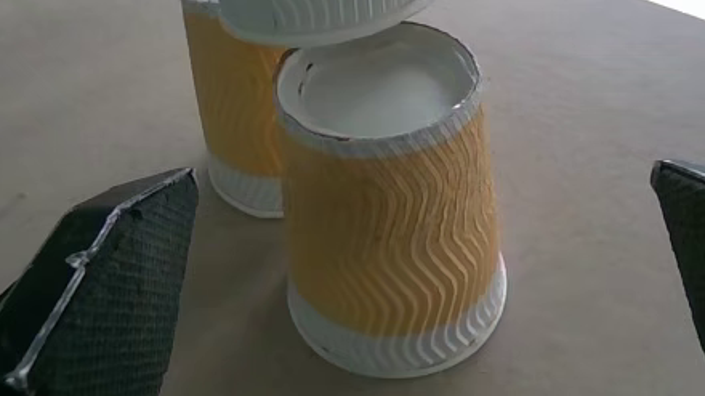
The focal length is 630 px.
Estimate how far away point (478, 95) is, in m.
0.161
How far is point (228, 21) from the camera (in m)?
0.173
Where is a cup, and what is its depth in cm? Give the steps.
Pixel: (398, 274)
Opposite edges: (286, 215), (492, 189)
Size in the image = sqrt((492 - 286)^2 + (215 - 189)^2) = 208 px
True size ≈ 5.8 cm
Distance = focal length * true size / size in the image = 630 * 5.8 / 208 = 17.6 cm
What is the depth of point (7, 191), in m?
0.268
